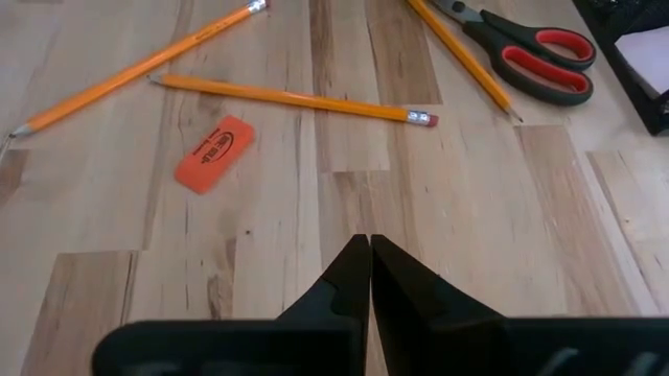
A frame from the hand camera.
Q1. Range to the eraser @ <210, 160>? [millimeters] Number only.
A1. 191

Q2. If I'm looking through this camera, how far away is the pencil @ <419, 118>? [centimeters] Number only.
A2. 21.4

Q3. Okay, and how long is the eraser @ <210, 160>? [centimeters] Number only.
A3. 4.9

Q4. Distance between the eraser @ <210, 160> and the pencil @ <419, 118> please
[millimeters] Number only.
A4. 128

